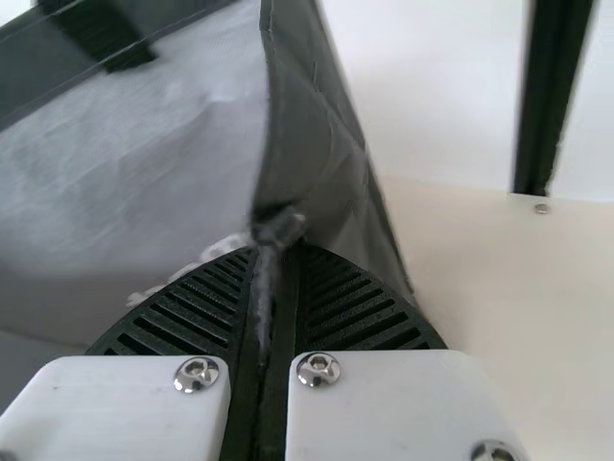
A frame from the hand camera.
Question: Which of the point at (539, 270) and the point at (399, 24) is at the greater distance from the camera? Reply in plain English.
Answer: Given the point at (539, 270) and the point at (399, 24), the farther one from the lens is the point at (539, 270).

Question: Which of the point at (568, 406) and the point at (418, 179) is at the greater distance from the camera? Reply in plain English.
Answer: Given the point at (568, 406) and the point at (418, 179), the farther one from the lens is the point at (418, 179).

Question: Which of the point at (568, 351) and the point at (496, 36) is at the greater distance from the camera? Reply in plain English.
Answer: Given the point at (568, 351) and the point at (496, 36), the farther one from the lens is the point at (568, 351).

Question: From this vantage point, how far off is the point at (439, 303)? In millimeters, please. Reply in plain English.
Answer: From where the picture was taken, the point at (439, 303) is about 430 mm away.

